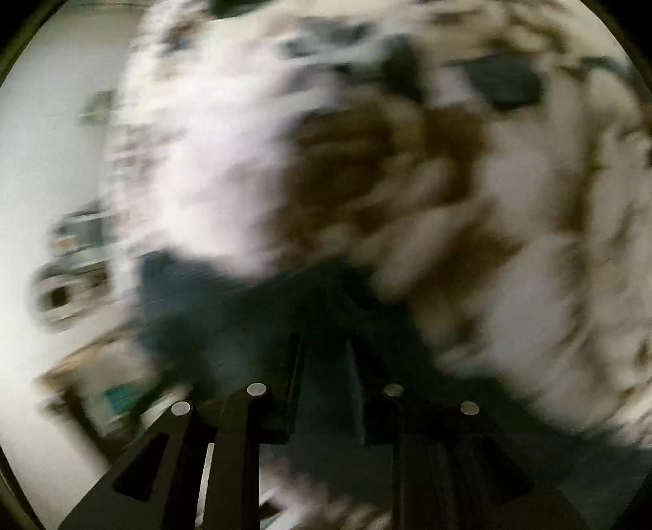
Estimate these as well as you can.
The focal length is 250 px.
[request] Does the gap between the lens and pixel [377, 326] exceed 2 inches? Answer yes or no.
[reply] yes
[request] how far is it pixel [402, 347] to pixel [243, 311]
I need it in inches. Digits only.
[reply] 4
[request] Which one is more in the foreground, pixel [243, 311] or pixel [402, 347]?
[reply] pixel [402, 347]
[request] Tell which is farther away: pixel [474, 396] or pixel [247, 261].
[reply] pixel [247, 261]
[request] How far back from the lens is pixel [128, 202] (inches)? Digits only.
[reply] 10
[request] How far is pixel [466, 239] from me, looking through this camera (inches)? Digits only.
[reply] 3
